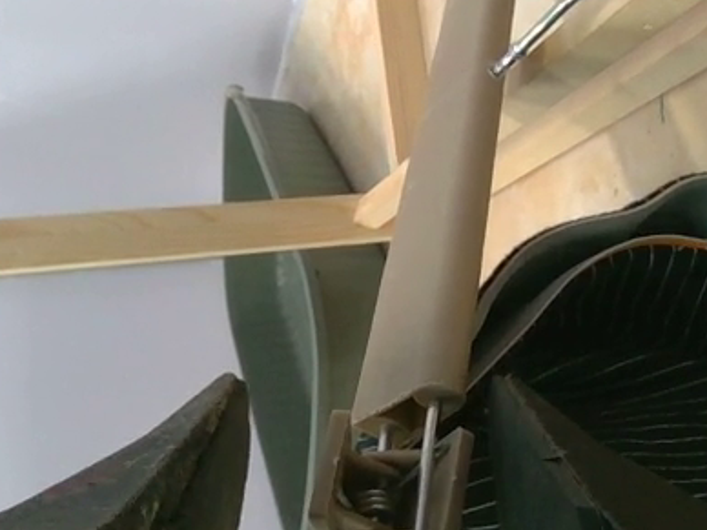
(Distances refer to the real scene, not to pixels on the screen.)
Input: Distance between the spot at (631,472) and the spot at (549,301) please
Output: Close to 3 inches.
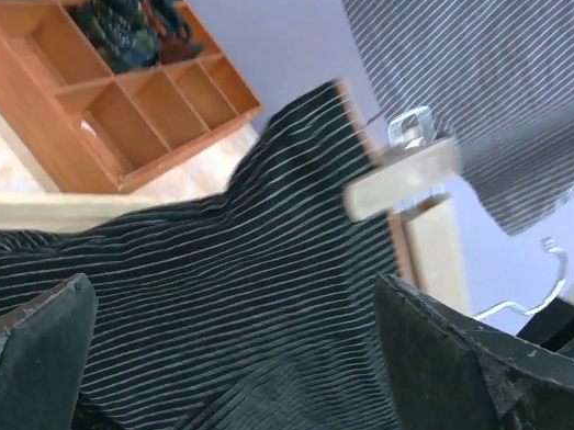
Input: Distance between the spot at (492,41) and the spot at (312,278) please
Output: Close to 13 inches.
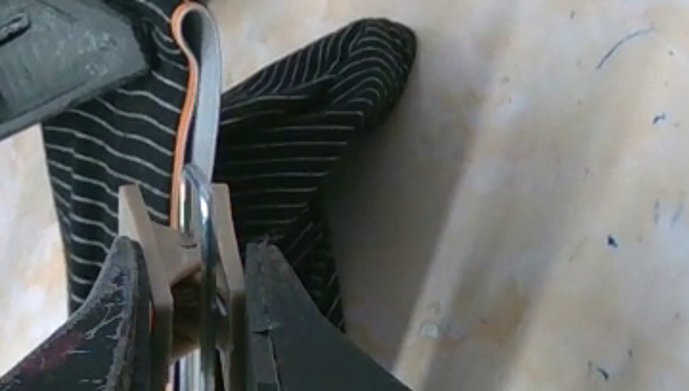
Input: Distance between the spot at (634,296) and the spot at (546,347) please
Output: Close to 1 inch.
